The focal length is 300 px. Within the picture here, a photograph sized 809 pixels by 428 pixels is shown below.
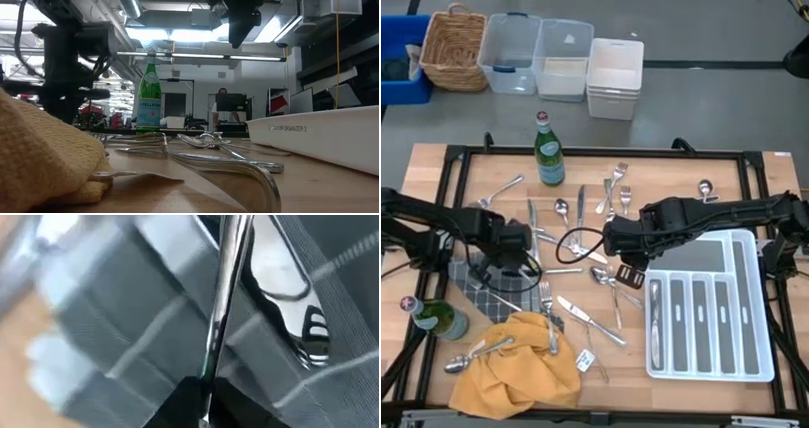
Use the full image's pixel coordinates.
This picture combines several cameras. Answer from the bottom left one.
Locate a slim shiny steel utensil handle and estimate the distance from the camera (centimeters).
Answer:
[227,275], 9.5 centimeters

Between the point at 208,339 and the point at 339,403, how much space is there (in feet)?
0.16

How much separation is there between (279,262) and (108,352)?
6.4cm

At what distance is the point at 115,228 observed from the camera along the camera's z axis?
97 mm

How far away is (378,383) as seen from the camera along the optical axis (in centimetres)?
9.8

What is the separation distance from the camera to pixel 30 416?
12.1cm

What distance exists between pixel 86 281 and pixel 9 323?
4.1cm

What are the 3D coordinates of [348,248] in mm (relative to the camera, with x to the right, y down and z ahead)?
(46, -21, 90)

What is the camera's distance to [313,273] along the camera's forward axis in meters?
0.09

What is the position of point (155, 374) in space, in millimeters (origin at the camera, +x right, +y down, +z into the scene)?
(-12, 19, 105)

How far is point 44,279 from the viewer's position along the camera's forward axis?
10.3cm

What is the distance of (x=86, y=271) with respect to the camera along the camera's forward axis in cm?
10.0

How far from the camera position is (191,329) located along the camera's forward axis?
0.330ft

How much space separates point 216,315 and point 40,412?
3.40 inches

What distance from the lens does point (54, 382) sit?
108 millimetres
